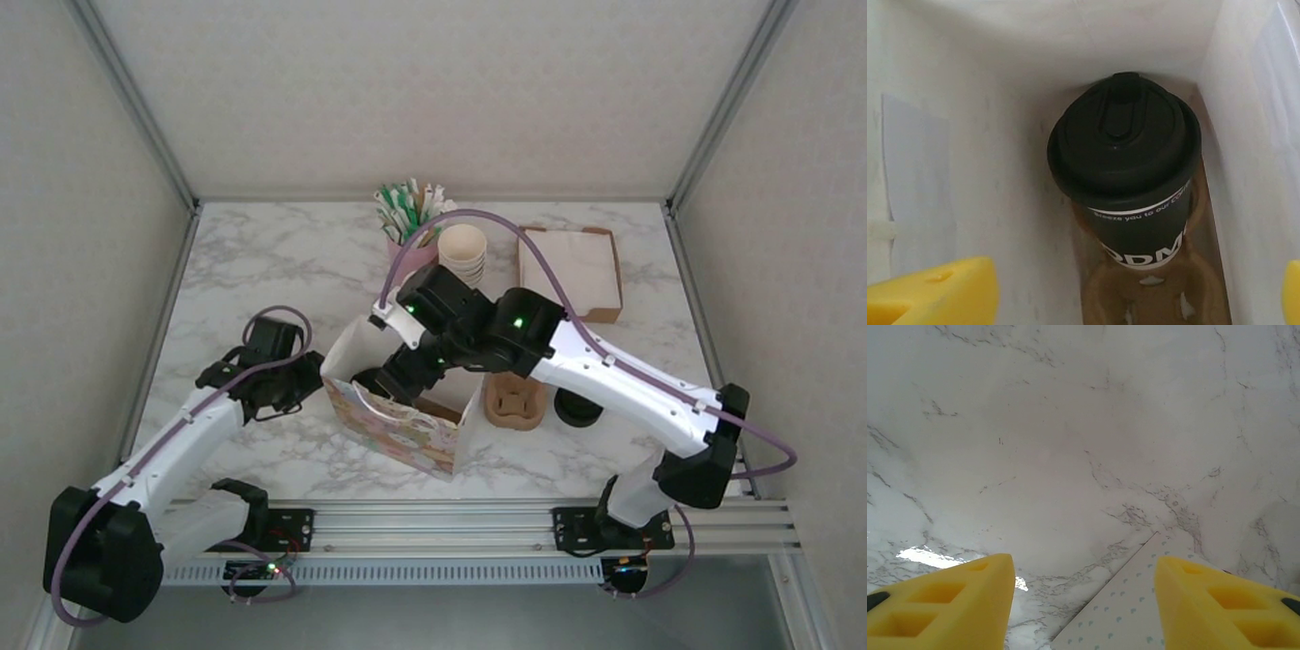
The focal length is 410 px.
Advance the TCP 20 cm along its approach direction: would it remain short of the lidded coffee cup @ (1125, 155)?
No.

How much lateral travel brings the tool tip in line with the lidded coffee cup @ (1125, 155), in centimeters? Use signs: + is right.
-0.8

